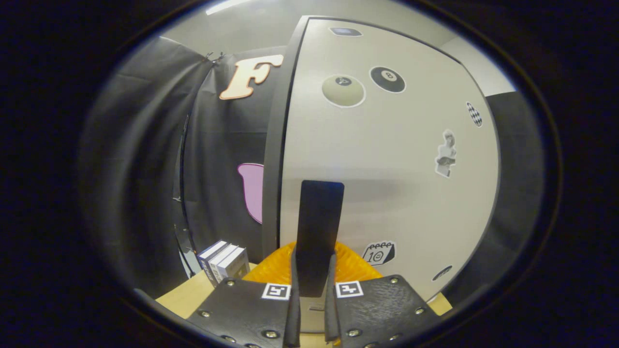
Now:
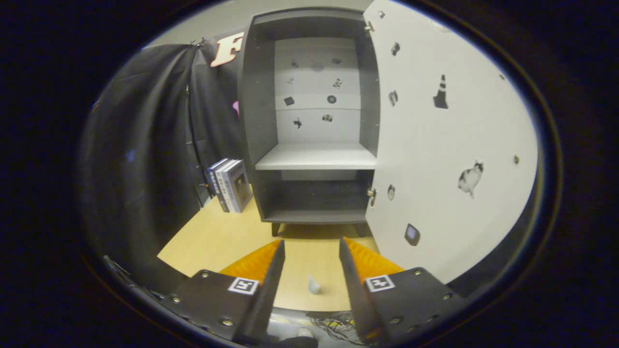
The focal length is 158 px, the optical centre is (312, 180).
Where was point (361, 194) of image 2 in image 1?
hidden
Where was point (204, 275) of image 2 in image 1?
on the gripper
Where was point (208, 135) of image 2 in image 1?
[201, 197]
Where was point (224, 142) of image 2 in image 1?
[221, 212]
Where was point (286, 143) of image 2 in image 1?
hidden
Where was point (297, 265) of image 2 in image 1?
out of view
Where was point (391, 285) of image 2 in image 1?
on the gripper
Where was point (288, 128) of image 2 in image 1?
hidden
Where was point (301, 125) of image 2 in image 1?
hidden
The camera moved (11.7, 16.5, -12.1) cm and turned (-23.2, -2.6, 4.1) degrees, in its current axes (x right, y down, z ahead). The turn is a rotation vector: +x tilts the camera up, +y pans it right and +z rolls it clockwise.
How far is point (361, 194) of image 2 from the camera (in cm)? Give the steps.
In image 1: hidden, so can't triangulate
Depth by eye: about 59.3 cm
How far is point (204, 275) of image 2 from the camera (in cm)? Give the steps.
In image 1: it moves with the camera, so can't triangulate
Depth by eye: about 6.0 cm
